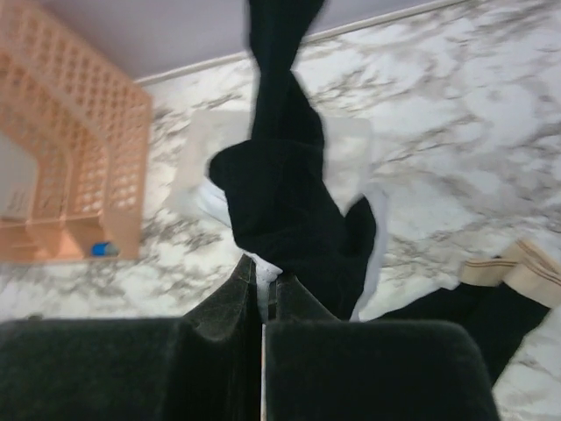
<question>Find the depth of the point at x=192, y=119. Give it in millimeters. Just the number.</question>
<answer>627</answer>
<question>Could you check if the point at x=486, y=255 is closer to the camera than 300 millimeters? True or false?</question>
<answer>False.</answer>
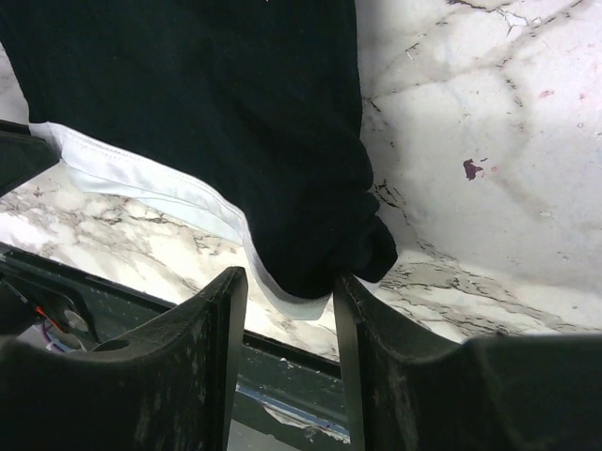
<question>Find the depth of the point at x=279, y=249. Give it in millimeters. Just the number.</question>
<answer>134</answer>
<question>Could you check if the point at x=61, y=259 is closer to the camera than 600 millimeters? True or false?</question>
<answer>True.</answer>
